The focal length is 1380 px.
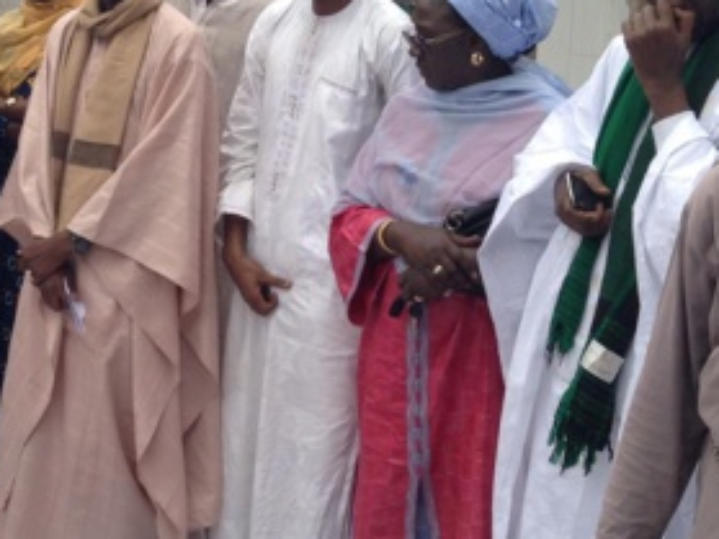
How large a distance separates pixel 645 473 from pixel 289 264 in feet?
4.79

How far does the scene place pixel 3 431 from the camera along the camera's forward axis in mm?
3750

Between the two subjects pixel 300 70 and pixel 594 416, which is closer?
pixel 594 416

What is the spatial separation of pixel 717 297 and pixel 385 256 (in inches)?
46.0

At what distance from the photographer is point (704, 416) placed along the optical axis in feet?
6.96

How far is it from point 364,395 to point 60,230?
0.91 m

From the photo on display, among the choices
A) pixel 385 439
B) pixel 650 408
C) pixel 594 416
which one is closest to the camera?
pixel 650 408

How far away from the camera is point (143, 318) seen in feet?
11.7

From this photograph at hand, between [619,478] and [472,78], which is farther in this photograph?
[472,78]

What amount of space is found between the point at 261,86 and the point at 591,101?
3.59ft

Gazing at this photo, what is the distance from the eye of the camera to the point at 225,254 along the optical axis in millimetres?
3657

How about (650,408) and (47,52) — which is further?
(47,52)

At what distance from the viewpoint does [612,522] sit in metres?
2.25

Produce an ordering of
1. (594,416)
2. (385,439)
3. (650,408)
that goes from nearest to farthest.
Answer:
(650,408), (594,416), (385,439)

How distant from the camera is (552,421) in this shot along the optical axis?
2.82 metres

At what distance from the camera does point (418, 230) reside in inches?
121

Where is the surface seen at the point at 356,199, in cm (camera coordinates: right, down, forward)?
(-1, -16, 328)

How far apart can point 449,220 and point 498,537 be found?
67cm

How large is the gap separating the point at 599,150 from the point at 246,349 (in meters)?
1.31

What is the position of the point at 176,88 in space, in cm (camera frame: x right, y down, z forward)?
(-47, -47, 355)

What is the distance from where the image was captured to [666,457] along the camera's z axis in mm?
2226

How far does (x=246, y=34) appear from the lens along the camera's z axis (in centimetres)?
405

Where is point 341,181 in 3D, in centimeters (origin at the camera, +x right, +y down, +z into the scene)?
(-5, -22, 348)
